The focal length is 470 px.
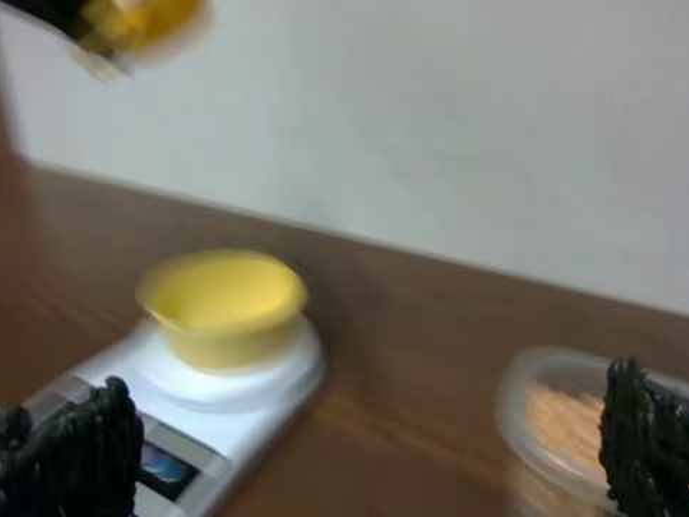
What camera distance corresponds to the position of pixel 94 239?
2.187 feet

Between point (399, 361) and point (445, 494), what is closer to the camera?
point (445, 494)

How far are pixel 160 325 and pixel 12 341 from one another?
21.2 cm

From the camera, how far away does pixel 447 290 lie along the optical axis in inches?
21.99

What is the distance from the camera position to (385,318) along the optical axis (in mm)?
498

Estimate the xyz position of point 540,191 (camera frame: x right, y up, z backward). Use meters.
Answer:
(0.245, 0.083, -0.571)

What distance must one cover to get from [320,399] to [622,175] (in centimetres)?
42.8

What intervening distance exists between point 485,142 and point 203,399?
443 millimetres

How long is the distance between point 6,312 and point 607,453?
0.567 meters

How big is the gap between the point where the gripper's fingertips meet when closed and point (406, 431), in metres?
0.282

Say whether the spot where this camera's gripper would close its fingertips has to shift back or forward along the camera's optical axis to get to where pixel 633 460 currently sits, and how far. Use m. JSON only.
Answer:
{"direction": "back", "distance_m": 0.017}

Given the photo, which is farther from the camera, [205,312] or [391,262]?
[391,262]

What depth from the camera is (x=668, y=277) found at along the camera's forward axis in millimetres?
545

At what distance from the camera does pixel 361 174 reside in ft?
2.179

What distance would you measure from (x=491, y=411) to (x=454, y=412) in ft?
0.103

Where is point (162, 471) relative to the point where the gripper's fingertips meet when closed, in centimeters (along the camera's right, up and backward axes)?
(-11.8, -10.1, -20.3)

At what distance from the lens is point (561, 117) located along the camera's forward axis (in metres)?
0.532

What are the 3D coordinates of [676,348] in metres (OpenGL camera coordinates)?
(0.342, -0.092, -0.464)

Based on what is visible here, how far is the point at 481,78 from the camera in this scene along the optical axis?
553 mm

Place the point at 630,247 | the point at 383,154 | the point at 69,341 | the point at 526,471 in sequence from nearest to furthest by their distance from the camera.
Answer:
the point at 526,471, the point at 69,341, the point at 630,247, the point at 383,154

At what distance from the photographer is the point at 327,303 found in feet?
1.714

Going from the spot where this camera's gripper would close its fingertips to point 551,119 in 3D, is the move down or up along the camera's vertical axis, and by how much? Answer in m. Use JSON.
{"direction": "up", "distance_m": 0.198}

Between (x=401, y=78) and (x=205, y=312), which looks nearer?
(x=205, y=312)

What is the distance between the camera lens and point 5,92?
92.1 centimetres

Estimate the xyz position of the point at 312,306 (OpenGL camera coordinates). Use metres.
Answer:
(-0.035, -0.053, -0.515)

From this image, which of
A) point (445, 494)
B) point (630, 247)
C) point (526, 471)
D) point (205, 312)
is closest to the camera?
point (526, 471)

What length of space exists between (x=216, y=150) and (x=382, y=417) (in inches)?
21.46
